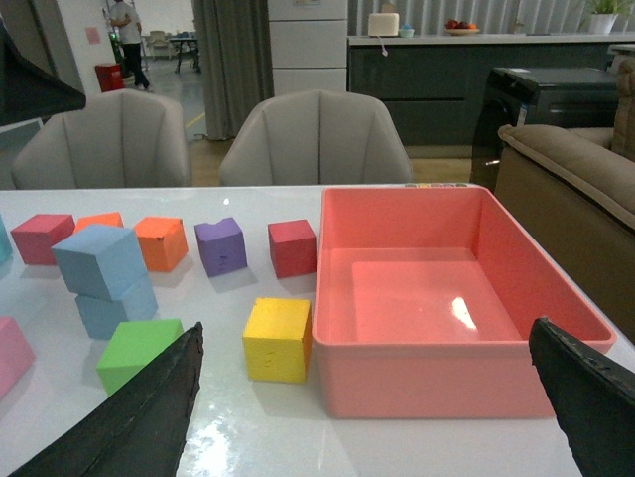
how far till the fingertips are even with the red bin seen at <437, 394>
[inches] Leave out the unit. 6.2
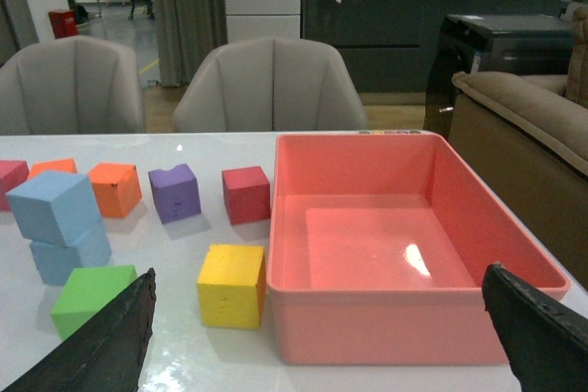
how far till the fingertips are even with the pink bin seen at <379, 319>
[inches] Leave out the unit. 6.1
